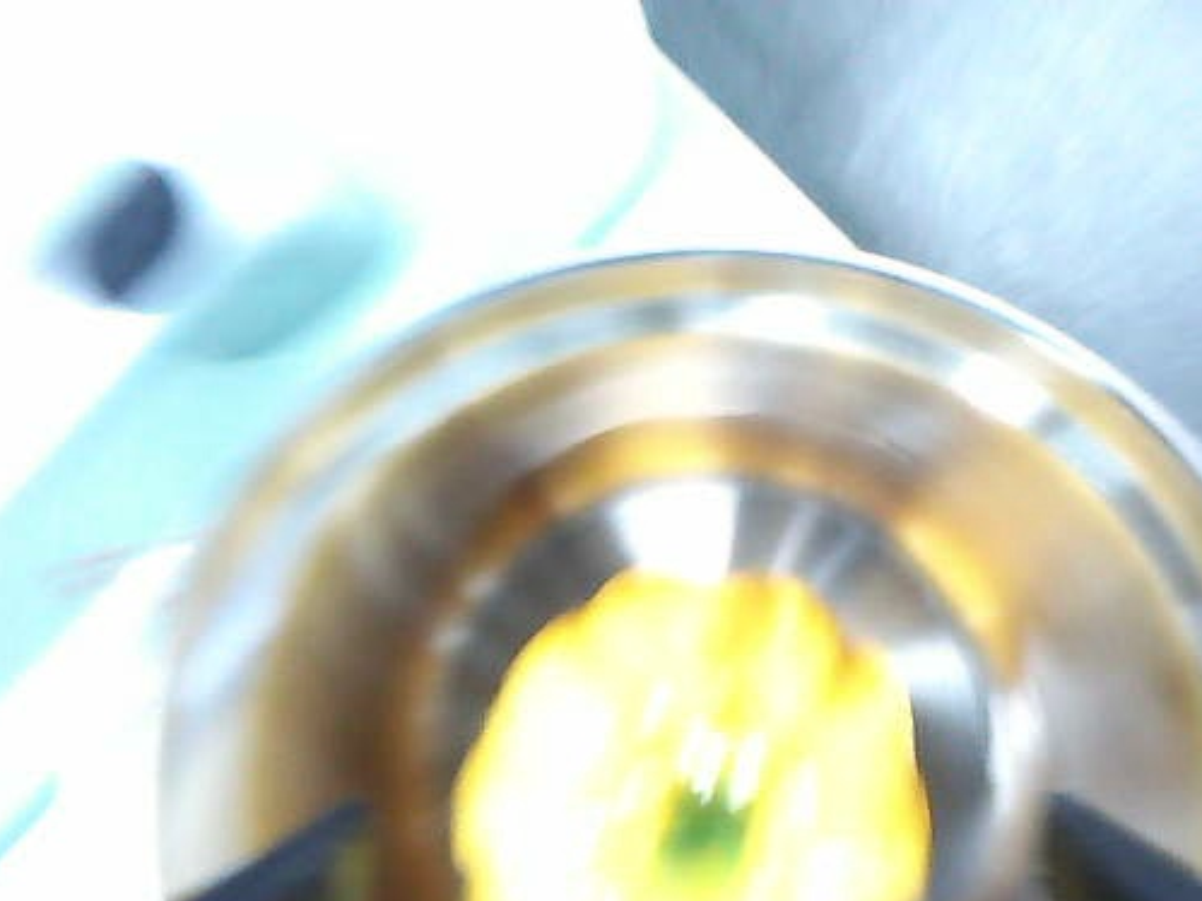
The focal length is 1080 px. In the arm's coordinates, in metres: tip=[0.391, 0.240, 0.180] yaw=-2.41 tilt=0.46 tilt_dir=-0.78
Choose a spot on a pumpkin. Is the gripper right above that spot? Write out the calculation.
Pumpkin: at (685, 822)
Going straight down, the gripper lands at: (712, 792)
Error right in the picture ≈ -0.004 m
Error up in the picture ≈ -0.004 m
Picture right, in the arm's axes = (cos(yaw), sin(yaw)) = (cos(-2.41), sin(-2.41)) = (-0.744, -0.668)
Picture up, in the arm's axes = (-sin(yaw), cos(yaw)) = (0.668, -0.744)
Move = error right * picture right + error up * picture up = -0.004 * (-0.744, -0.668) + (-0.004) * (0.668, -0.744) = (0.000, 0.006) m
New position = tip + move = (0.391, 0.240) + (0.000, 0.006) = (0.391, 0.246) m
Length of the move = sqrt(0.000^2 + 0.006^2) = 0.006 m
Lined up (within 0.02 m)? 0.006 < 0.02, so yes
